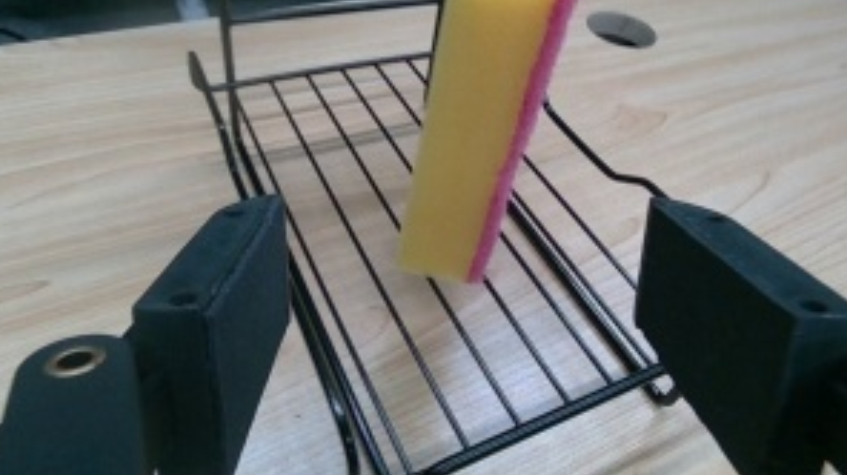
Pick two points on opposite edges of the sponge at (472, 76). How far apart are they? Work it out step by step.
Actual size ≈ 3.0 cm
Opposite edges: (432, 67), (546, 94)
Size in the image = √((546 - 432)² + (94 - 67)²) = 117 px
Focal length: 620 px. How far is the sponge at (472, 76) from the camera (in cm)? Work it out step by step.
Depth = focal length × actual size / size in the image = 620 × 3.0 / 117 = 15.9 cm
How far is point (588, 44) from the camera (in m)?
0.410
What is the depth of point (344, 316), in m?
0.240
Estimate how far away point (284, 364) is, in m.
0.223
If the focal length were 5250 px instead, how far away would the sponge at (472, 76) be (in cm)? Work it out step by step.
Depth = focal length × actual size / size in the image = 5250 × 3.0 / 117 = 134.6 cm
